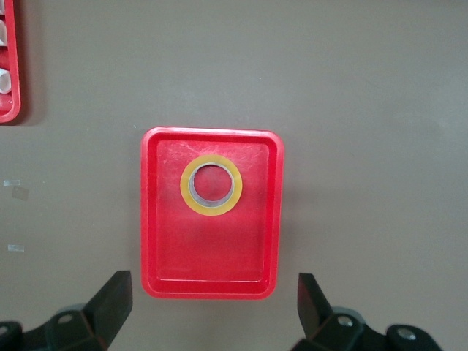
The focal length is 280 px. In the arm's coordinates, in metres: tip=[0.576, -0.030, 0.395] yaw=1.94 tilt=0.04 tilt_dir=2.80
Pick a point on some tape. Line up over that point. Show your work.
Tape: pixel (207, 208)
Going straight down, the gripper lands at: (222, 190)
Gap right in the image ≈ -0.028 m
Gap up in the image ≈ -0.027 m
Image right, in the arm's axes = (cos(yaw), sin(yaw)) = (cos(1.94), sin(1.94)) = (-0.361, 0.933)
Image up, in the arm's axes = (-sin(yaw), cos(yaw)) = (-0.933, -0.361)
Move = gap right · image right + gap up · image up = -0.028 · (-0.361, 0.933) + (-0.027) · (-0.933, -0.361) = (0.035, -0.016) m
Target = tip + move = (0.576, -0.030) + (0.035, -0.016) = (0.611, -0.046) m
Distance to move = √(0.035² + (-0.016)²) = 0.038 m
Lined up before the move (within 0.02 m)? 0.038 ≥ 0.02, so no
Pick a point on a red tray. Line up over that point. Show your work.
Red tray: pixel (195, 238)
Going straight down, the gripper lands at: (222, 190)
Gap right in the image ≈ -0.057 m
Gap up in the image ≈ -0.097 m
Image right, in the arm's axes = (cos(yaw), sin(yaw)) = (cos(1.94), sin(1.94)) = (-0.361, 0.933)
Image up, in the arm's axes = (-sin(yaw), cos(yaw)) = (-0.933, -0.361)
Move = gap right · image right + gap up · image up = -0.057 · (-0.361, 0.933) + (-0.097) · (-0.933, -0.361) = (0.111, -0.018) m
Target = tip + move = (0.576, -0.030) + (0.111, -0.018) = (0.687, -0.048) m
Distance to move = √(0.111² + (-0.018)²) = 0.112 m
Lined up before the move (within 0.02 m)? 0.112 ≥ 0.02, so no
